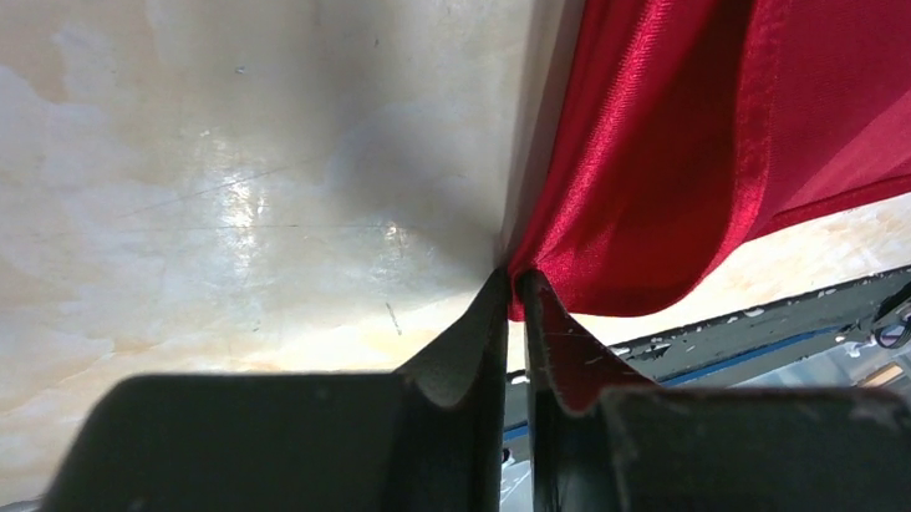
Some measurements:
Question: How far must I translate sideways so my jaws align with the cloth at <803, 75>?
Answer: 70 mm to the right

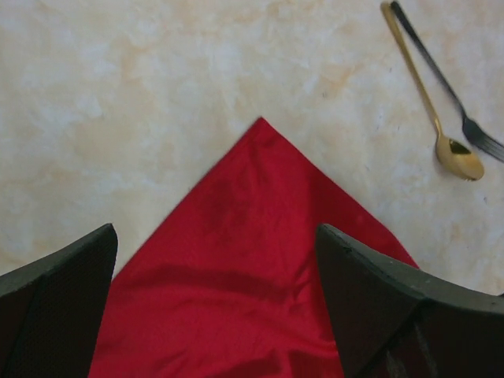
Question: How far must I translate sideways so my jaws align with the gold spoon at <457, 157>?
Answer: 250 mm to the right

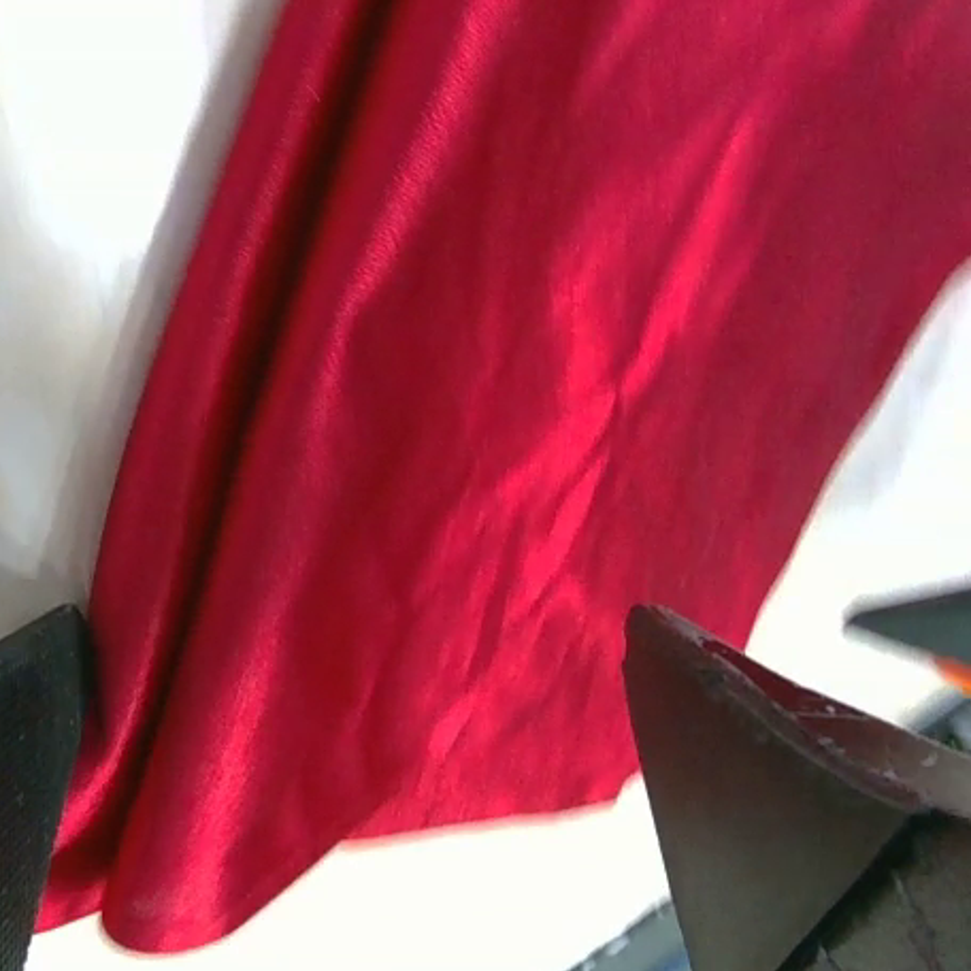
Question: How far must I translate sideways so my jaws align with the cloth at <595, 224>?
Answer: 47 mm to the right

